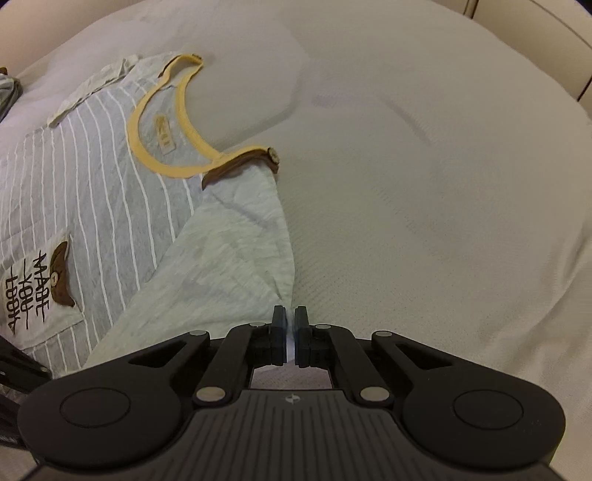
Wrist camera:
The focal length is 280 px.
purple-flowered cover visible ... no
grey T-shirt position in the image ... (85,177)
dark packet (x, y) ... dark packet not found
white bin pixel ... not in this picture
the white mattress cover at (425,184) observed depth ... 0.183 m
